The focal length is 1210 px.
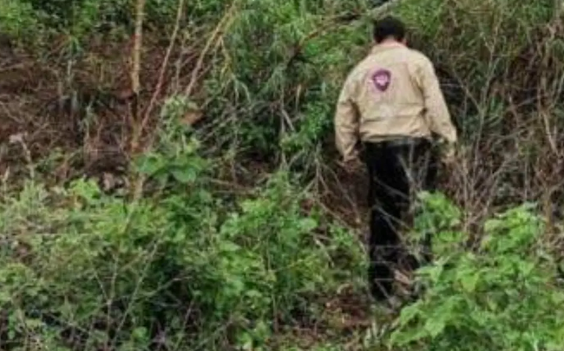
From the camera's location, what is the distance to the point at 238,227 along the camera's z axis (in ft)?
16.9

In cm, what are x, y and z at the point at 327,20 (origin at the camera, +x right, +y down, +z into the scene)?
(27, -94, 727)

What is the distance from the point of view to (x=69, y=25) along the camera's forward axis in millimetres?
7634

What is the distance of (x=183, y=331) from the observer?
485 centimetres

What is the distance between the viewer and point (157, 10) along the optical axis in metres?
7.77

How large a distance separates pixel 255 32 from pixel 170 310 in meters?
2.67

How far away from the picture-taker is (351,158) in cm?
599

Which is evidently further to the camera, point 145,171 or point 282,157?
point 282,157

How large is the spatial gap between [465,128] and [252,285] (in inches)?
84.9

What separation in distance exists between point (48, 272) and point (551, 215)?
8.58 feet

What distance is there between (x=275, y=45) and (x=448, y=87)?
107 centimetres

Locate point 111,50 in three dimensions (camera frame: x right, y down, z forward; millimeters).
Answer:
(-1073, -788, 7601)

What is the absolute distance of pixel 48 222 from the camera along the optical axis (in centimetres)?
482

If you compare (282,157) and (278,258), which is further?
(282,157)

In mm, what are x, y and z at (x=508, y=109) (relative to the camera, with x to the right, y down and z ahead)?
(1277, -373, 6833)

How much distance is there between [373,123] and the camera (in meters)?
5.75

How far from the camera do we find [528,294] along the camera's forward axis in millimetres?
4098

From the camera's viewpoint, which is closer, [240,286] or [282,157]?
[240,286]

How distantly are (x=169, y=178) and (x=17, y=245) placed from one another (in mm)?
687

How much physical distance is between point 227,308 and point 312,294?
0.69 metres

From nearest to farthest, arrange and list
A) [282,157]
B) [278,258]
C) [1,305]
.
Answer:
[1,305] → [278,258] → [282,157]

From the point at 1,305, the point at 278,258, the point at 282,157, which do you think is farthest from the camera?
the point at 282,157

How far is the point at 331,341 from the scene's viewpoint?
5.28 metres
